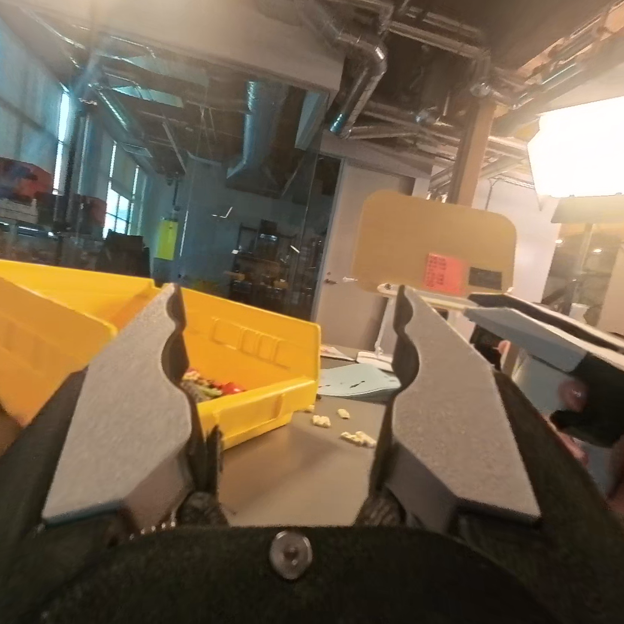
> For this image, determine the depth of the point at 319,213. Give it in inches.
The point at 319,213 is at a depth of 189 in.
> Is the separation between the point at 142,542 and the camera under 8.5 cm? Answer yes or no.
yes
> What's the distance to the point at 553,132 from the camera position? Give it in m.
In camera coordinates, the point at 553,132 has a depth of 0.92 m.
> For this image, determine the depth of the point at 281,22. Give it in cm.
From where the picture was taken, the point at 281,22 is about 276 cm away.
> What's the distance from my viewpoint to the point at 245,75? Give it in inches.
The z-distance from the camera to the point at 245,75 is 138 in.
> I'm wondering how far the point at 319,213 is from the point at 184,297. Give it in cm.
Measured point to point, the point at 184,297 and the point at 319,213 are 458 cm apart.
